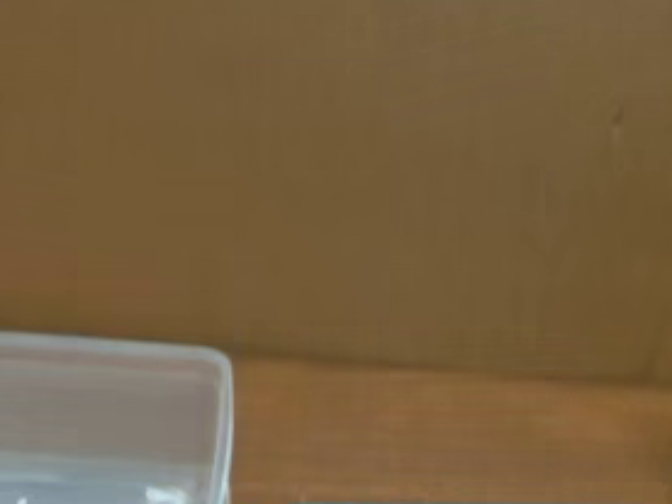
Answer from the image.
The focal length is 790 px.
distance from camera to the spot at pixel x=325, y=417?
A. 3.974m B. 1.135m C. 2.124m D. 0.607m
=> D. 0.607m
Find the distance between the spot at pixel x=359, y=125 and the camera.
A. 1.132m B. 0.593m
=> B. 0.593m
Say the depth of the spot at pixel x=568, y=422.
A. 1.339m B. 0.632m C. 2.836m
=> B. 0.632m
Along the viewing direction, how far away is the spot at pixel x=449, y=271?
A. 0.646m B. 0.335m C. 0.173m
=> A. 0.646m
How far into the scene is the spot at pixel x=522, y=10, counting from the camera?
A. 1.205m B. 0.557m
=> B. 0.557m
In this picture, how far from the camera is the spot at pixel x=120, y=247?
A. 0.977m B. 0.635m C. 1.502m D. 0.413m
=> B. 0.635m
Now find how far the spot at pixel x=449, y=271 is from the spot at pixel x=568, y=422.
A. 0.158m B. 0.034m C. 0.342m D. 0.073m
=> A. 0.158m
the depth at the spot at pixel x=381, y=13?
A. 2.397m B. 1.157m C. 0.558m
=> C. 0.558m
